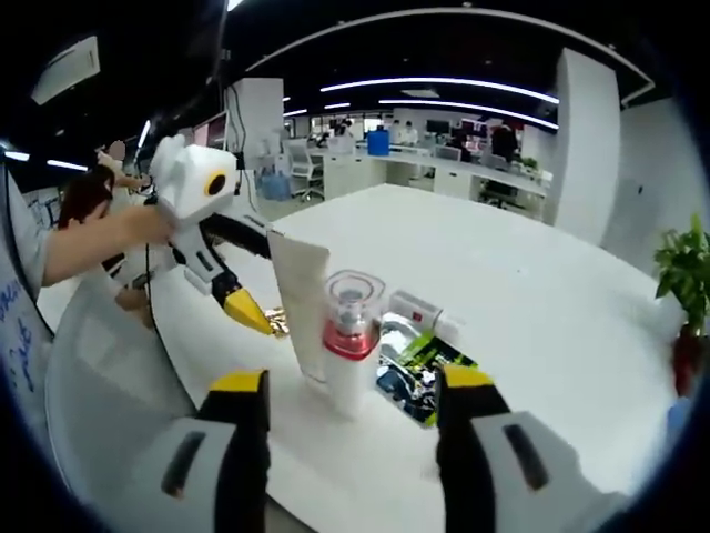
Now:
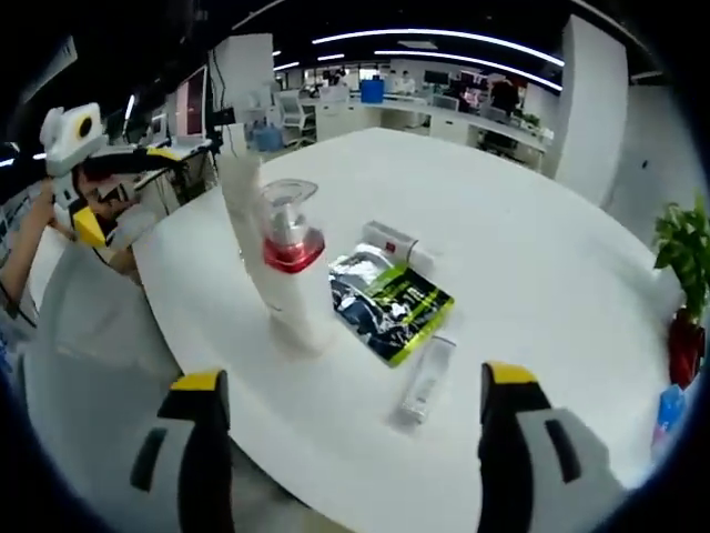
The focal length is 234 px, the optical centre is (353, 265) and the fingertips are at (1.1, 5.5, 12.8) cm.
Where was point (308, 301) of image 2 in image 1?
[361, 380]
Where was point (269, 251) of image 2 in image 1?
[329, 337]
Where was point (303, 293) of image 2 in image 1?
[359, 375]
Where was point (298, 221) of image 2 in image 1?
[363, 315]
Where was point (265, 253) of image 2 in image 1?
[325, 338]
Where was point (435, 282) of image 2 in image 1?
[460, 349]
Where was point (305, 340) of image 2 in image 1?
[347, 410]
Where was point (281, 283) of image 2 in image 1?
[337, 365]
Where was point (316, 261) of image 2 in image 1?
[374, 348]
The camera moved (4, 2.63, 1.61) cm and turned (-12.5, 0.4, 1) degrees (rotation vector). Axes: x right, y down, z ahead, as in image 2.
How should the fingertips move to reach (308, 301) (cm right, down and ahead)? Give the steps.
Same point in image 1: (361, 380)
Lens distortion: small
With the camera's turn undone = (361, 380) rotated by (12.5, -0.4, -1) degrees = (360, 322)
Parallax in x = 360 − 308 = 52 px
Pixels from centre = 360 − 353 = 7 px
Depth = (focal length × move right − pixels from centre × move ahead) / parallax = (234 × 4 − 7 × 1.61) / 52 = (936 − 11.27) / 52 = 924.73 / 52 = 17.8 cm
Right of the camera = (x − centre x) × depth / focal length = (308 − 353) × 17.8 / 234 = -3.4 cm
Down from the camera = (y − centre y) × depth / focal length = (301 − 265) × 17.8 / 234 = 2.7 cm
From the fingertips = (right, down, depth) − fingertips = (-3.4, 2.7, 17.8) − (1.1, 5.5, 12.8) = (-4.5, -2.8, 5.0) cm
Is that point where the fingertips would close? no
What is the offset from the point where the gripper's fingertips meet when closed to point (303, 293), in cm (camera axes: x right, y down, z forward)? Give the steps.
Same point in image 1: (359, 375)
Lens distortion: small
With the camera's turn undone = (359, 375) rotated by (12.5, -0.4, -1) degrees = (358, 318)
Parallax in x = 358 − 303 = 55 px
Pixels from centre = 358 − 353 = 5 px
Depth = (focal length × move right − pixels from centre × move ahead) / parallax = (234 × 4 − 5 × 1.61) / 55 = (936 − 8.05) / 55 = 927.95 / 55 = 16.9 cm
Right of the camera = (x − centre x) × depth / focal length = (303 − 353) × 16.9 / 234 = -3.6 cm
Down from the camera = (y − centre y) × depth / focal length = (293 − 265) × 16.9 / 234 = 2.0 cm
From the fingertips = (right, down, depth) − fingertips = (-3.6, 2.0, 16.9) − (1.1, 5.5, 12.8) = (-4.7, -3.5, 4.1) cm
Is that point where the fingertips would close? no
